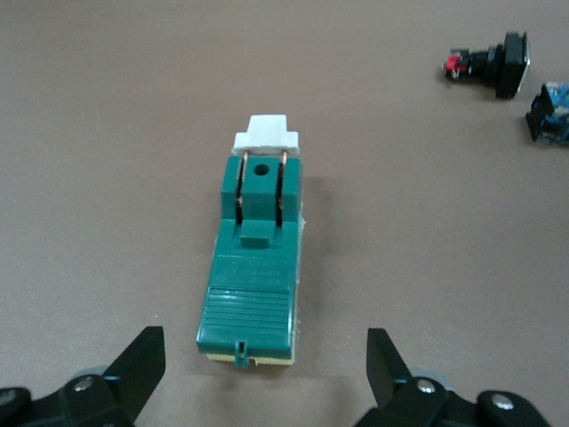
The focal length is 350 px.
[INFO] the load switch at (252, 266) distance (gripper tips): 39 millimeters
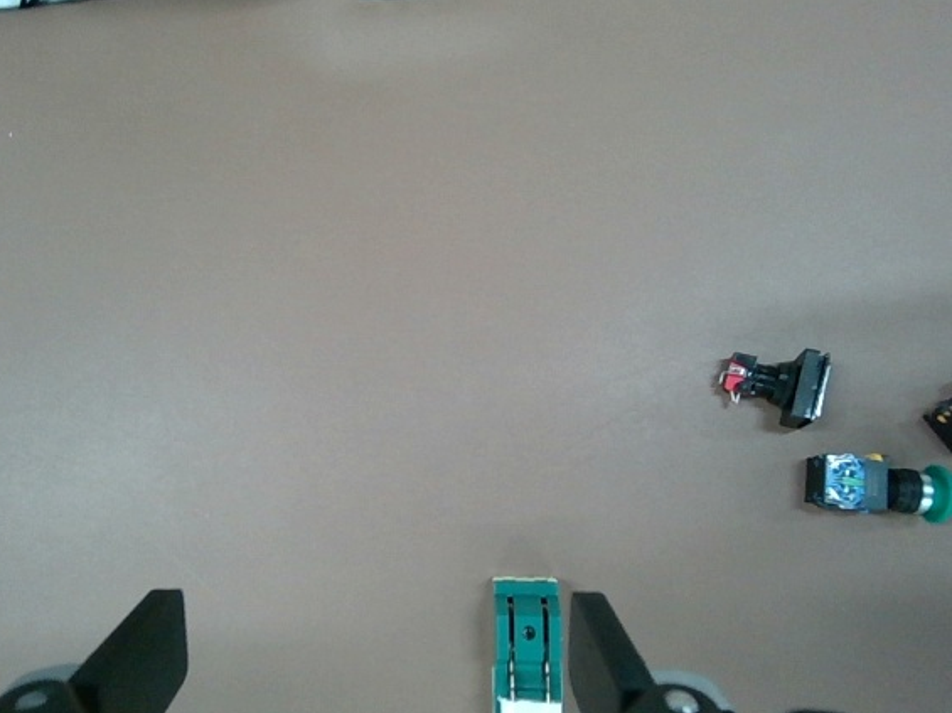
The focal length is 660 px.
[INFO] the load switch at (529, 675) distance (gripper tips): 294 millimeters
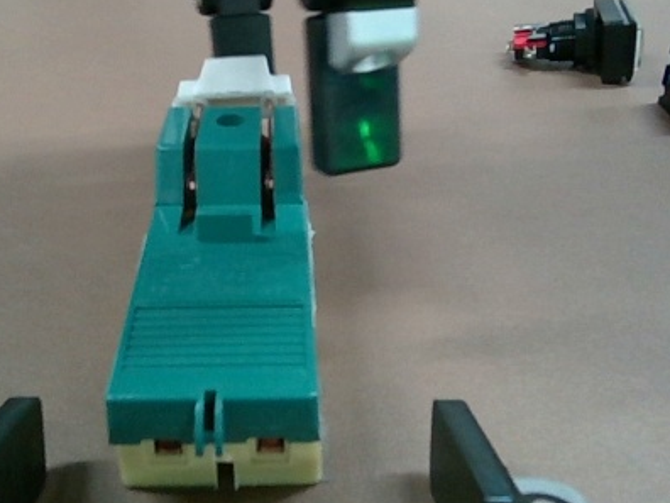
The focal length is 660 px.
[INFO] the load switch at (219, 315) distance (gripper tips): 37 millimeters
